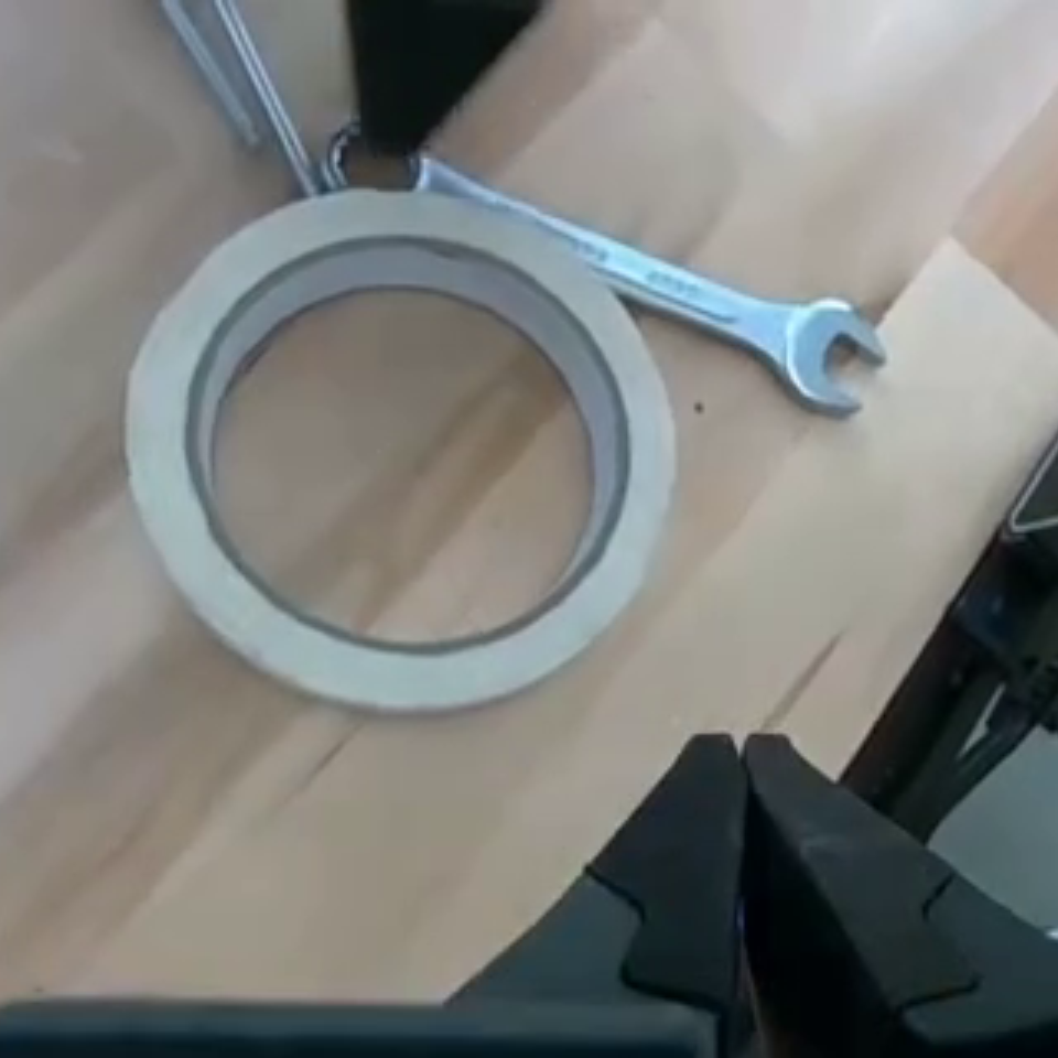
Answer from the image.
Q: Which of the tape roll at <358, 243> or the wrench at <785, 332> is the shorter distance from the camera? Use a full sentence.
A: Of the tape roll at <358, 243> and the wrench at <785, 332>, the lower depth value goes to the tape roll.
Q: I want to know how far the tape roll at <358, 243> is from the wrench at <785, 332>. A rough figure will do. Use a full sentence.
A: The distance of the tape roll at <358, 243> from the wrench at <785, 332> is about 95 millimeters.
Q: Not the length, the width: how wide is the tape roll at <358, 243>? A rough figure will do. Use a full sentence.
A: The breadth of the tape roll at <358, 243> is about 100 millimeters.
